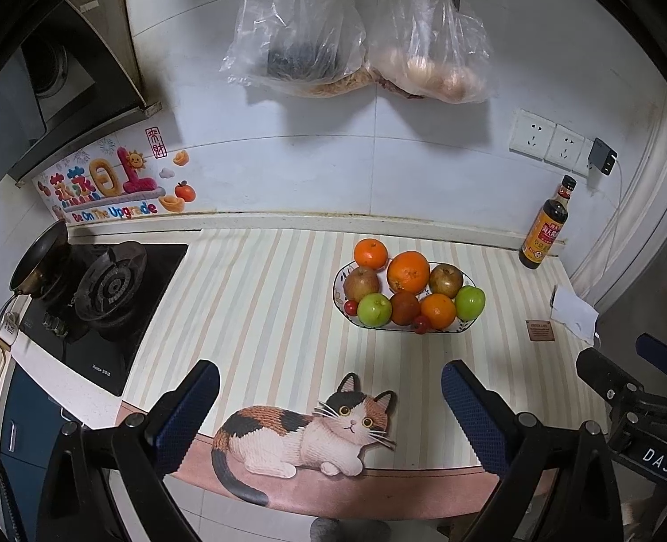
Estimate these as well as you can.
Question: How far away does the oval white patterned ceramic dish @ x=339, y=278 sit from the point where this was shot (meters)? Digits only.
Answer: 0.50

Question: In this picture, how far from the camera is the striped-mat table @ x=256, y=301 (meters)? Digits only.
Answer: 0.50

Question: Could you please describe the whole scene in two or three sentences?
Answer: A kitchen counter covered with a striped mat holds a dish of assorted fruit, a dark bottle with a yellow and red label, and a cat-shaped figure near the front edge. A black stove with a pan sits on the left, and plastic bags hang against the white tiled wall. Black robotic gripper parts are visible along the bottom and right side.

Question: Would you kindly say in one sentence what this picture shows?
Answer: The picture shows a kitchen counter with a plate of fruit, a bottle and a cat-shaped decoration, with black robot grippers in the foreground.

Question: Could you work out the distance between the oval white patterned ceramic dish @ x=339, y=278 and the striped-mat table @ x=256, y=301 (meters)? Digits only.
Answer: 0.16

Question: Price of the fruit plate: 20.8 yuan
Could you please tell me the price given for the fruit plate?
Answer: 20.8 yuan

